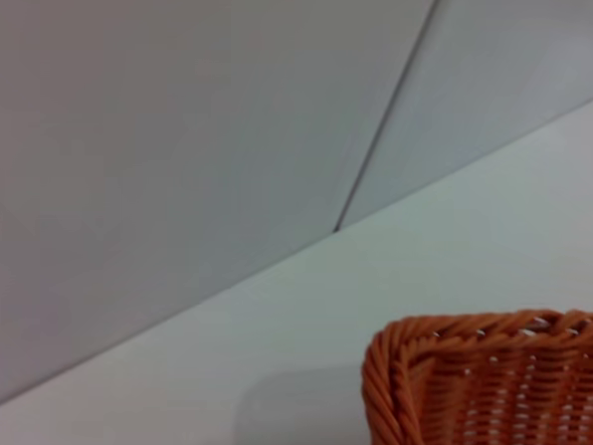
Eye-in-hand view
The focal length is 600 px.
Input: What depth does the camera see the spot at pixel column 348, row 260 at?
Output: 38.2 centimeters
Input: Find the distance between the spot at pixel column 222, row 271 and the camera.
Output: 31.7 centimeters
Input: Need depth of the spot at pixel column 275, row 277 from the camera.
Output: 35.5 centimeters
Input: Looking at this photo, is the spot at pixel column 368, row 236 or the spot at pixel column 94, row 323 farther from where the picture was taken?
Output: the spot at pixel column 368, row 236
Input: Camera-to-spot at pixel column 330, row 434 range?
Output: 29.6 centimeters
